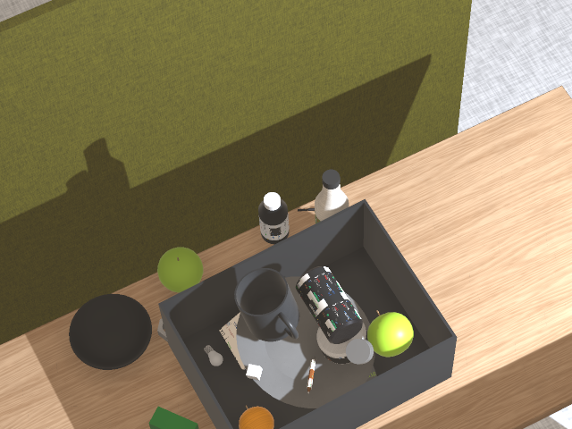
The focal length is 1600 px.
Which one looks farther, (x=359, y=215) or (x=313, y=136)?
(x=313, y=136)

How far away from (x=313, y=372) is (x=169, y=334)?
0.258m

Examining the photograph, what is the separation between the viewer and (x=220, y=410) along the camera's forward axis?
2.591m

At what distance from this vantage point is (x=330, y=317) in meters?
2.654

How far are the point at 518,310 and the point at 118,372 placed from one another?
0.715m

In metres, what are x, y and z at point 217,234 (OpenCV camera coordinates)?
(-0.156, 0.046, 3.660)

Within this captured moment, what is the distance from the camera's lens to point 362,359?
2.657 meters

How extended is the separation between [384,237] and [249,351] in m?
0.303

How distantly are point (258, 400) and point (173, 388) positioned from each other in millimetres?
151

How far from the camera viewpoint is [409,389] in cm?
272.6

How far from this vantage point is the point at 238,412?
2766 millimetres

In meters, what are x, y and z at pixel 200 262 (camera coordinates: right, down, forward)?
(-0.152, 0.085, 2.851)

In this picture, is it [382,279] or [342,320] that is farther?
[382,279]

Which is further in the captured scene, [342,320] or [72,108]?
[72,108]

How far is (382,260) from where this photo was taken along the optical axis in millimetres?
2827

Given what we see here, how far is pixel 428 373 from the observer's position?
270.8 centimetres

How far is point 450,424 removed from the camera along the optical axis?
2.744 m
